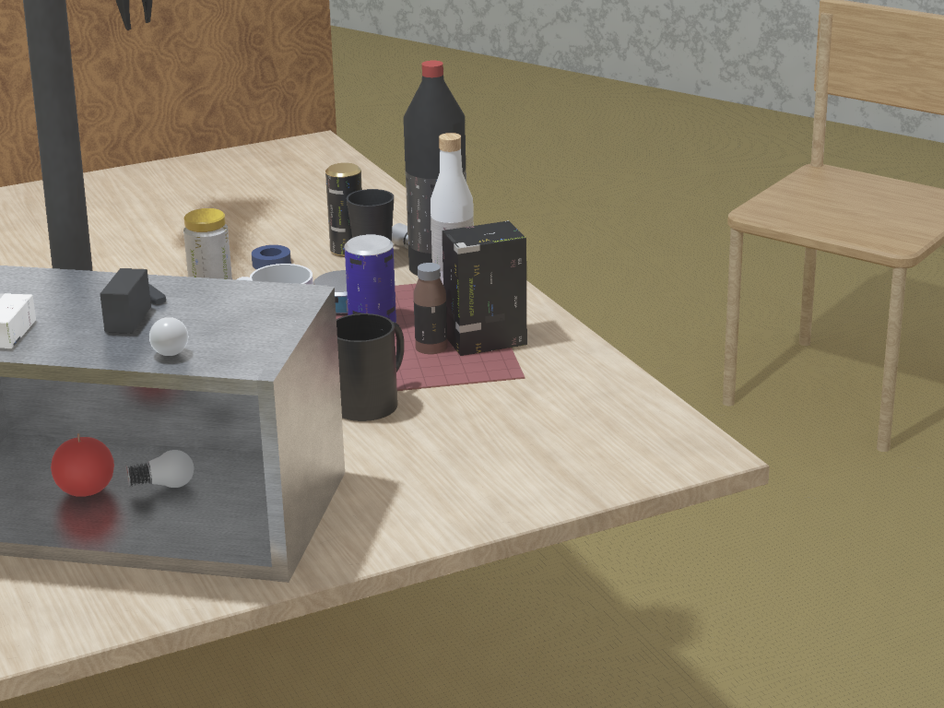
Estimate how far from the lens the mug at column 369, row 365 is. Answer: around 2.18 m
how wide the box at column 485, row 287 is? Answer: around 0.11 m
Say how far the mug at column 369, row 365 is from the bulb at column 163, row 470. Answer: around 0.30 m
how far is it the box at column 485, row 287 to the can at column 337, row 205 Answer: around 0.40 m
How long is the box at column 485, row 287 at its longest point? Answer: around 0.17 m
